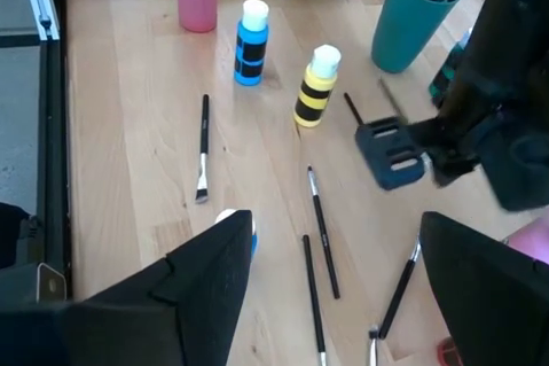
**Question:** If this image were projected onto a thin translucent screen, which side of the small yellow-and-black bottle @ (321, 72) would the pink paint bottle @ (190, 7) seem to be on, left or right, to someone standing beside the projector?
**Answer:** Left

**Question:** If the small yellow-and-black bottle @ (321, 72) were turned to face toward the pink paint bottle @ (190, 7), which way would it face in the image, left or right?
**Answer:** Left

